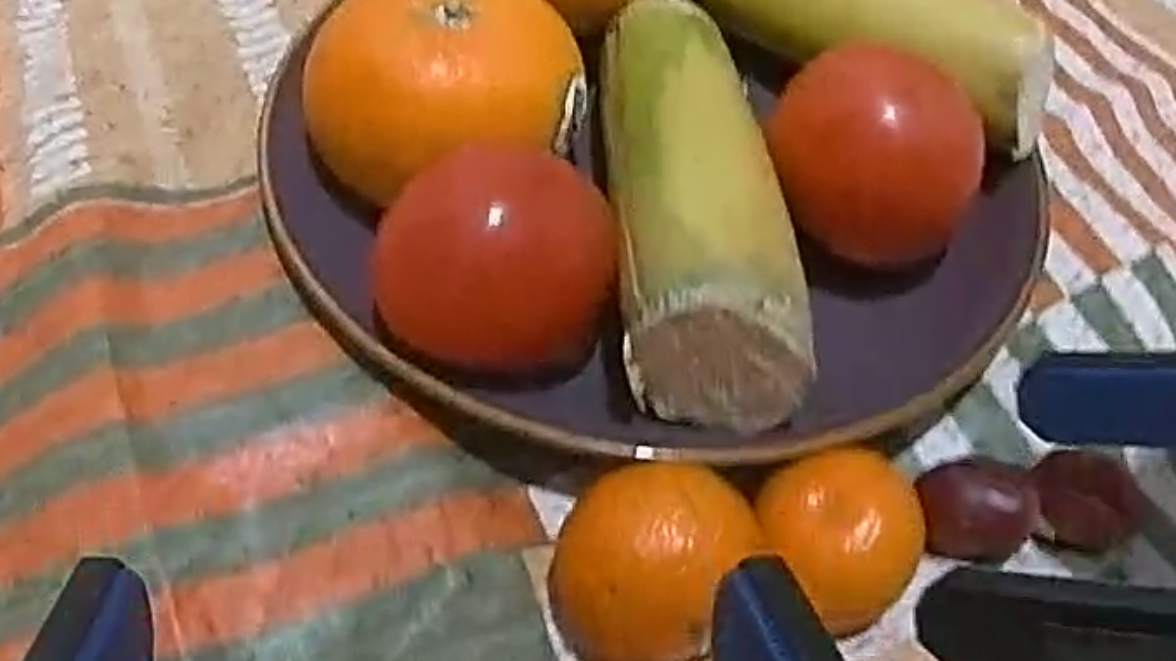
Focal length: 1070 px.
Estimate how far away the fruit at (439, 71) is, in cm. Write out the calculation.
True size ≈ 6.1 cm
Endpoints: (306, 118), (565, 29)
Size in the image = sqrt((565 - 306)^2 + (118 - 29)^2) = 274 px
Depth = focal length * true size / size in the image = 1070 * 6.1 / 274 = 23.8 cm
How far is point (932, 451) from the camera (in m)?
0.212
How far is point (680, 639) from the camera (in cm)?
17.3
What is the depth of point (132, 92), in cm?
27.6
